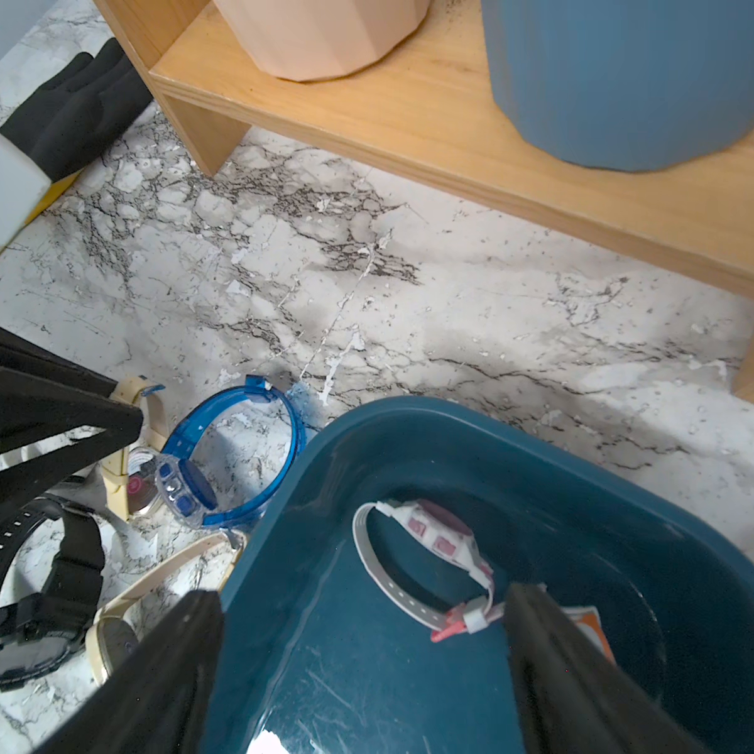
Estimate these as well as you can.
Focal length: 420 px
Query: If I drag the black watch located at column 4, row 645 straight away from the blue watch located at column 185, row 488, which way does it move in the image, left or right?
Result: left
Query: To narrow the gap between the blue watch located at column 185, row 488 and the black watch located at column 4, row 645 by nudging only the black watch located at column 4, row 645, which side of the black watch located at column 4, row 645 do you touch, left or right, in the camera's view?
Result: left
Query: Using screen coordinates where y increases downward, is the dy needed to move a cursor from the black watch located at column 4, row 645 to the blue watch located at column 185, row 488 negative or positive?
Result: negative
